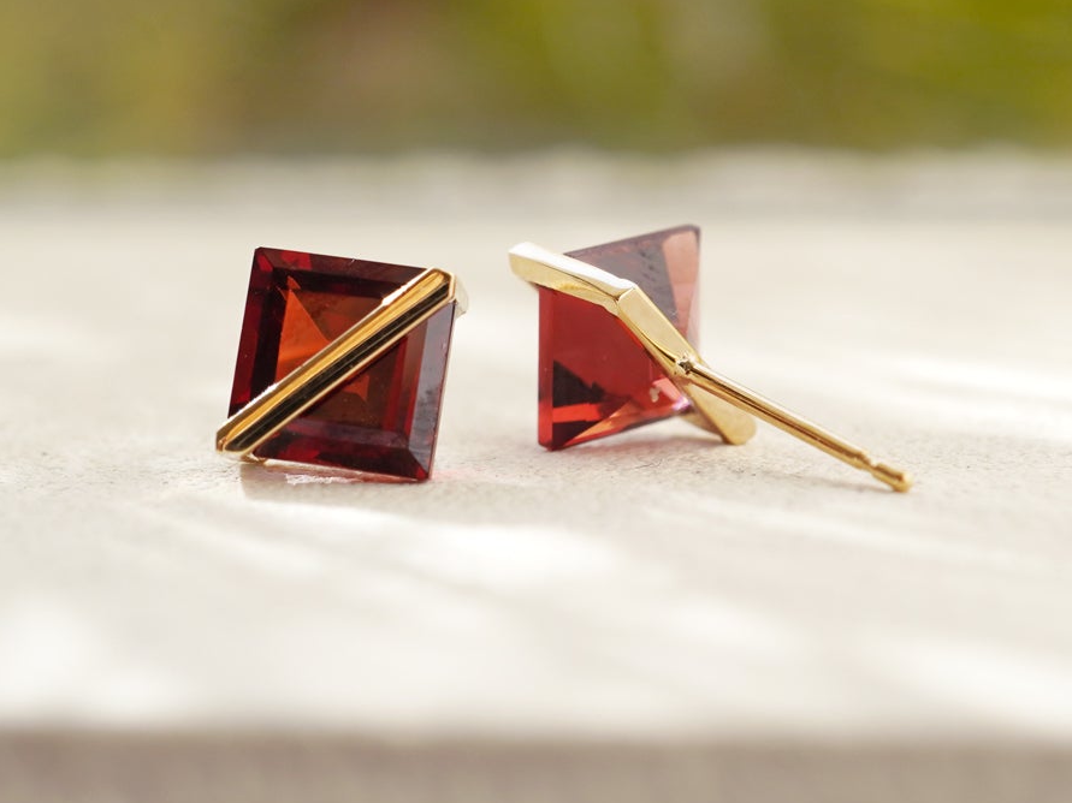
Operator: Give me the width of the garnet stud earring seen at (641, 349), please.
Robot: around 9 millimetres
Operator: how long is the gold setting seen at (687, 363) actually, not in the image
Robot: around 16 millimetres
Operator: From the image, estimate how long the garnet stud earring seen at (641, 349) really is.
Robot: around 16 millimetres
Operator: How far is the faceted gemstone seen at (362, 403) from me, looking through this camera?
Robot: around 79 millimetres
